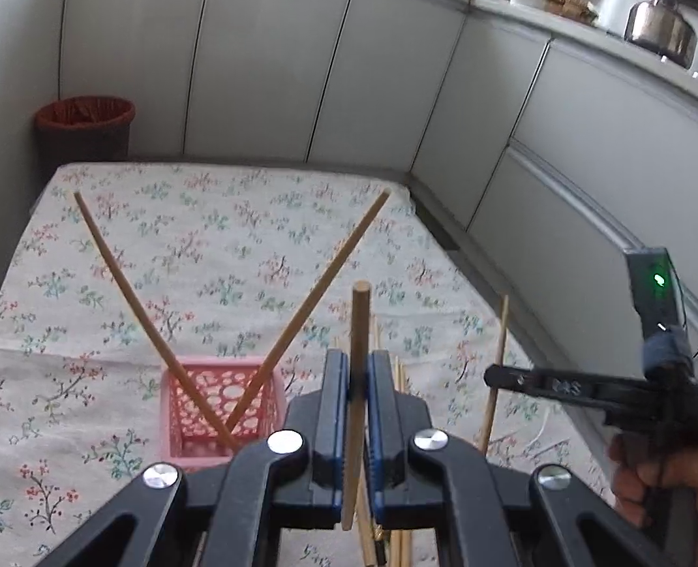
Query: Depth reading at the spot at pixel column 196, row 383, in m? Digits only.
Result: 0.247
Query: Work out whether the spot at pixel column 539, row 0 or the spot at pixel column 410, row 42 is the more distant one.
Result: spot at pixel column 410, row 42
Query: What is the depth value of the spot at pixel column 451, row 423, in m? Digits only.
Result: 0.369
